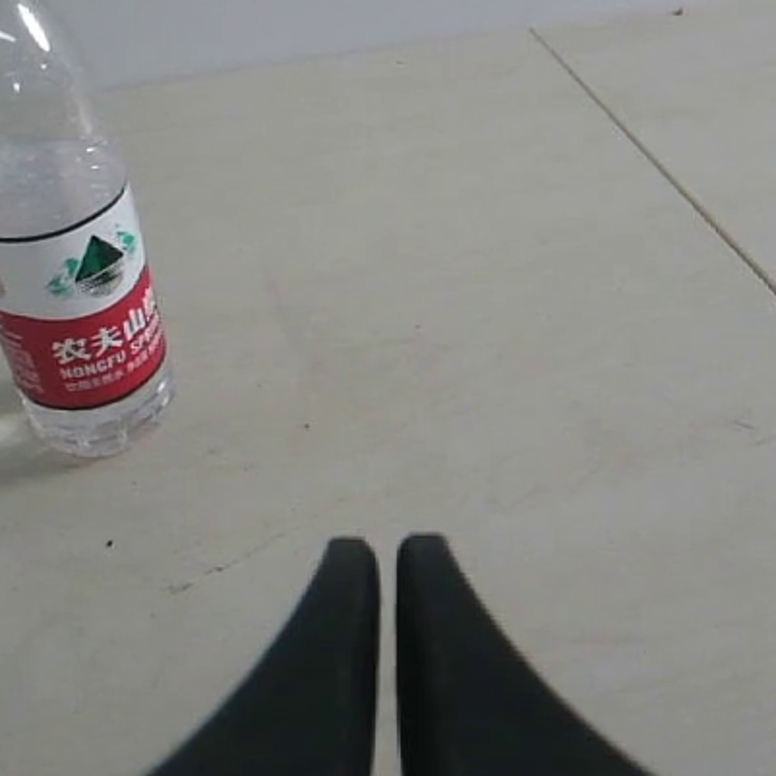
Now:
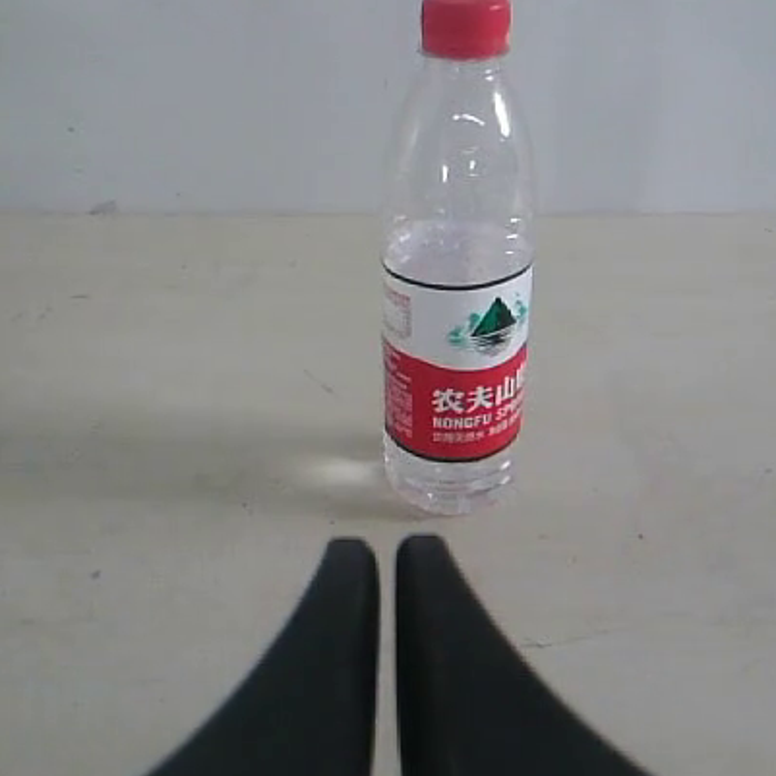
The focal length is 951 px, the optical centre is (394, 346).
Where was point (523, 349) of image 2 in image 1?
[143, 275]
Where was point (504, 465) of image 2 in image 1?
[159, 387]
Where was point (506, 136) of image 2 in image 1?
[46, 50]
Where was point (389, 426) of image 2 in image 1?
[18, 383]
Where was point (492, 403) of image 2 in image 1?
[122, 340]
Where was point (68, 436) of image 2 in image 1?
out of view
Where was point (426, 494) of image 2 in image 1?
[80, 441]
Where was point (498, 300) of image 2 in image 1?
[94, 239]
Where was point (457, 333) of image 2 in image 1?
[58, 283]
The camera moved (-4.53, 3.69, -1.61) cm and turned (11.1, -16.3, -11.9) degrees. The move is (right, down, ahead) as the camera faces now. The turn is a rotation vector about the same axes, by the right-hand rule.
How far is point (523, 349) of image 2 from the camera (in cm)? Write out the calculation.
In image 1: (143, 275)
Lens distortion: small
Corrected for the turn = (143, 275) rotated by (-11.1, 16.3, 11.9) degrees = (418, 438)
Disparity in x = 418 - 523 = -105 px
Pixels from centre = 418 - 394 = 24 px
Depth = (focal length * move right - pixels from centre * move ahead) / disparity = (951 * (-4.53) - 24 * (-1.61)) / (-105) = (-4308.03 - (-38.64)) / (-105) = -4269.39 / (-105) = 40.7 cm
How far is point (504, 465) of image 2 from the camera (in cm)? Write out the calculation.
In image 1: (159, 387)
Lens distortion: small
Corrected for the turn = (159, 387) rotated by (-11.1, 16.3, 11.9) degrees = (408, 550)
Disparity in x = 408 - 504 = -96 px
Pixels from centre = 408 - 394 = 14 px
Depth = (focal length * move right - pixels from centre * move ahead) / disparity = (951 * (-4.53) - 14 * (-1.61)) / (-96) = (-4308.03 - (-22.54)) / (-96) = -4285.49 / (-96) = 44.6 cm
